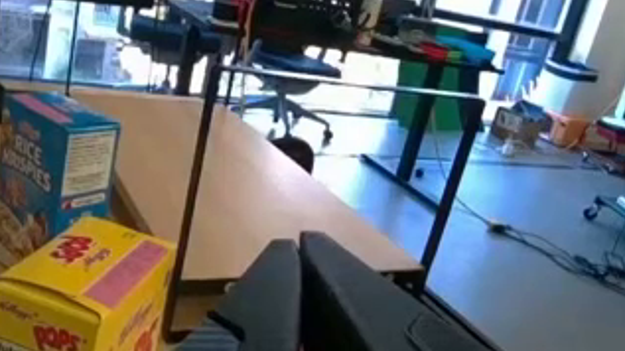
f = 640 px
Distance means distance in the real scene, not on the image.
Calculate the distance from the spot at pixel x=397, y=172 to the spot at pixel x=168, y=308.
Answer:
About 338.4 cm apart.
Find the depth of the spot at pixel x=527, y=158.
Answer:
484.1 cm.
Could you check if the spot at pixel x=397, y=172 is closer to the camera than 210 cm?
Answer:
No
